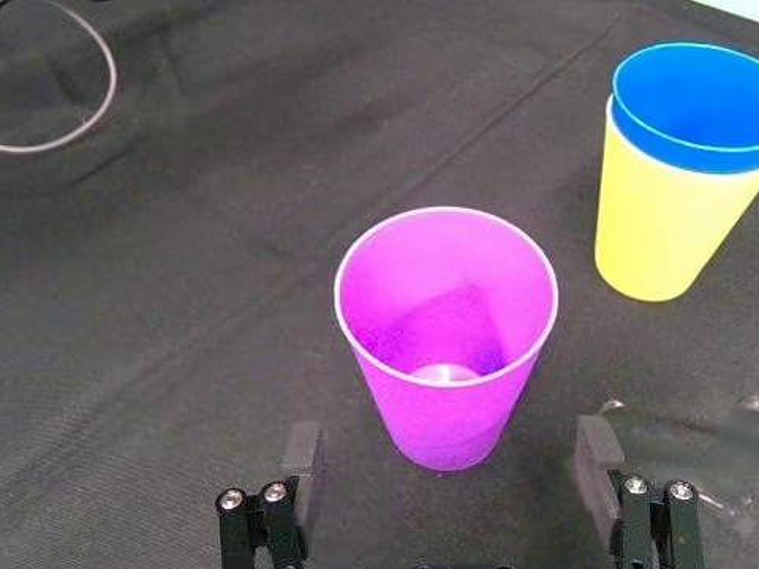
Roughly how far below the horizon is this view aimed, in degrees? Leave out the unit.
52
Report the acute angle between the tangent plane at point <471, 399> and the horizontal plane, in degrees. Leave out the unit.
82
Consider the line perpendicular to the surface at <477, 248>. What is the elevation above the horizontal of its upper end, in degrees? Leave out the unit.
5
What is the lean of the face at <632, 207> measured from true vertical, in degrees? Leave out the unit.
8
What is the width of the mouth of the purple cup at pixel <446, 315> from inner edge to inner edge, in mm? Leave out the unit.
60
